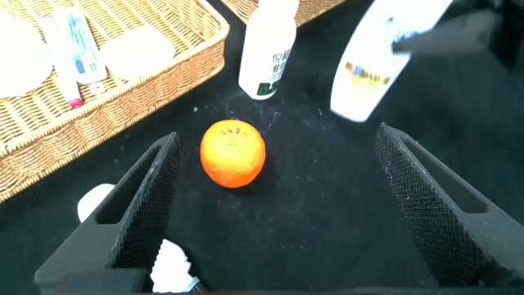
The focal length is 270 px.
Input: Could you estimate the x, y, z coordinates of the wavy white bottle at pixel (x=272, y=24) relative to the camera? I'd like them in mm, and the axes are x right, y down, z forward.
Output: (17, -131, 285)
